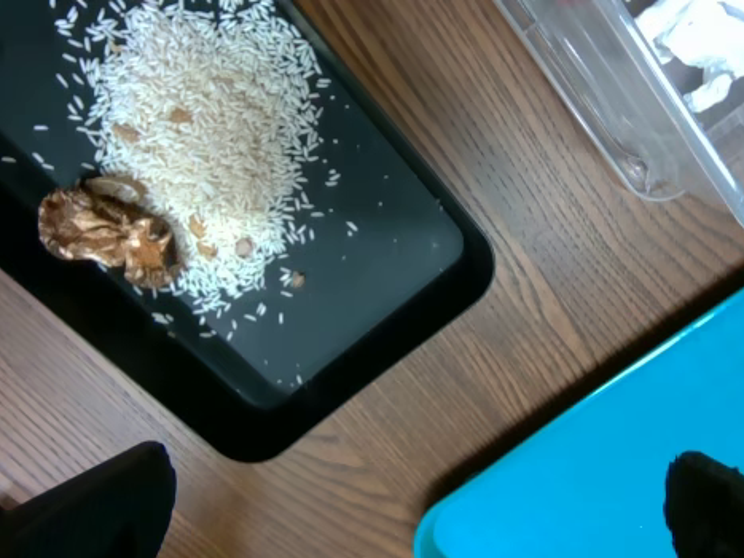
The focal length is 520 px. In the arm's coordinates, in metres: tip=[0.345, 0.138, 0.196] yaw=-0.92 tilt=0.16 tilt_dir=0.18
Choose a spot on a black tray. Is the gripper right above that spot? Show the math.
Black tray: pixel (397, 278)
Going straight down, the gripper lands at: (396, 236)
Offset right in the image ~ 0.000 m
Offset up in the image ~ -0.024 m
Image right, in the arm's axes = (cos(yaw), sin(yaw)) = (cos(-0.92), sin(-0.92)) = (0.606, -0.796)
Image up, in the arm's axes = (-sin(yaw), cos(yaw)) = (0.796, 0.606)
Move = offset right * image right + offset up * image up = 0.000 * (0.606, -0.796) + (-0.024) * (0.796, 0.606) = (-0.019, -0.015) m
Target = tip + move = (0.345, 0.138) + (-0.019, -0.015) = (0.326, 0.123) m
Distance to move = sqrt((-0.019)**2 + (-0.015)**2) = 0.024 m
Lined up (within 0.02 m)? 0.024 >= 0.02, so no
